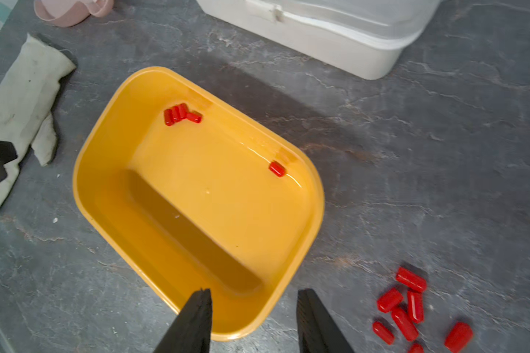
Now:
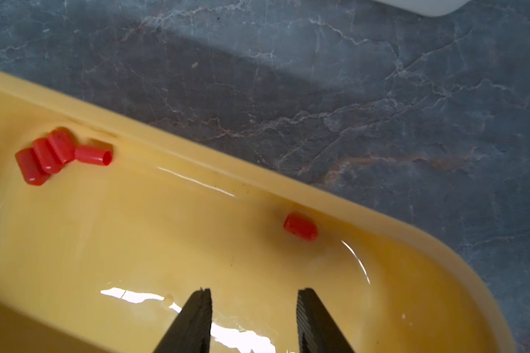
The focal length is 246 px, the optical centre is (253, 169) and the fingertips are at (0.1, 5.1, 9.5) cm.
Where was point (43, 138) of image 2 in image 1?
[176, 106]
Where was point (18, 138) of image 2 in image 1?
[167, 104]
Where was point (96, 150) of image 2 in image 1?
[195, 115]
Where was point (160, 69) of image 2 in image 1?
[231, 85]
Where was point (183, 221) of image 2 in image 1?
[223, 156]
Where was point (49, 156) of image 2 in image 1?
[176, 114]
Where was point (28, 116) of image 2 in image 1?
[174, 95]
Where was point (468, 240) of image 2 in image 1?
[367, 200]
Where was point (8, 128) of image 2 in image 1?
[166, 98]
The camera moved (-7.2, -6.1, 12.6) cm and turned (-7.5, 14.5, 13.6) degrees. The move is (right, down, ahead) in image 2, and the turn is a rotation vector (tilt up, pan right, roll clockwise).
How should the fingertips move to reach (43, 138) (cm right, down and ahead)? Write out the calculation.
Same point in image 1: (176, 106)
Lens distortion: small, but non-square pixels can throw off triangulation
Estimated depth: about 13.4 cm
Right of the camera = (x - centre x) * depth / focal length = (43 - 253) * 13.4 / 246 = -11.4 cm
Down from the camera = (y - centre y) * depth / focal length = (138 - 169) * 13.4 / 246 = -1.7 cm
From the fingertips = (right, down, depth) - fingertips = (-11.4, -1.7, 13.4) - (0.1, 5.1, 9.5) = (-11.5, -6.8, 3.9) cm
Between the fingers? no
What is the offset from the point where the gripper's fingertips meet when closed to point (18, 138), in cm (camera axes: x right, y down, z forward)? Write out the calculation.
Same point in image 1: (167, 104)
Lens distortion: small, but non-square pixels can throw off triangulation
Estimated depth: about 13.3 cm
Right of the camera: about -12.7 cm
Down from the camera: about -1.5 cm
From the fingertips = (right, down, depth) - fingertips = (-12.7, -1.5, 13.3) - (0.1, 5.1, 9.5) = (-12.8, -6.6, 3.8) cm
Between the fingers? no
